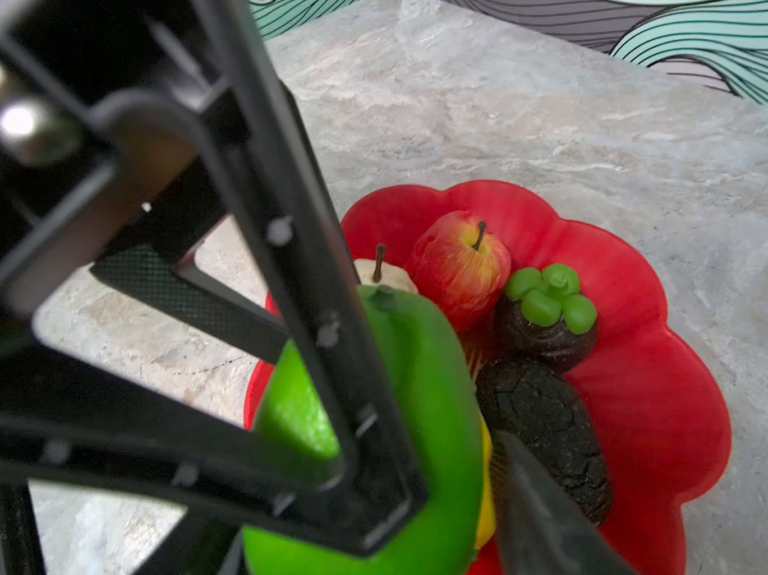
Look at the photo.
Turn this picture through a full turn: is the red scalloped fruit bowl at (644, 382) then on the left or right of it?
Right
From the camera's perspective, should a hand pushing the orange-red leaf-topped fruit at (460, 261) sideways toward the gripper start on its left or right side?
Right
